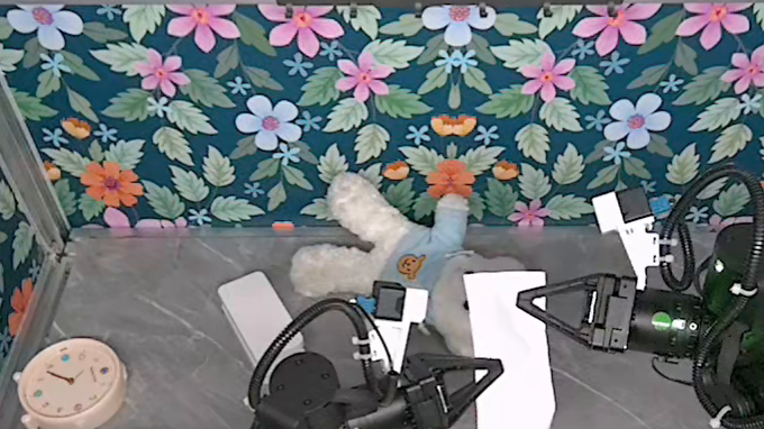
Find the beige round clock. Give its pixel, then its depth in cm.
(67, 385), 102.3 cm
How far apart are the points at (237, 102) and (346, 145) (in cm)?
15.8
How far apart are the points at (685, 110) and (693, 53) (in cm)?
7.9
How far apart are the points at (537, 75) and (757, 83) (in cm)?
28.6
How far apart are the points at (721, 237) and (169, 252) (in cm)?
82.0
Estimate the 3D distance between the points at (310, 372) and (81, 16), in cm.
60.3
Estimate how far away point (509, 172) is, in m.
1.18
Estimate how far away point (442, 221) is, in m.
1.10
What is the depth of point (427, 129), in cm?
113.1
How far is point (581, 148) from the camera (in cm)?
115.8
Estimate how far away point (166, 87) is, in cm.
106.7
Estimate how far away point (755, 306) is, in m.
0.62
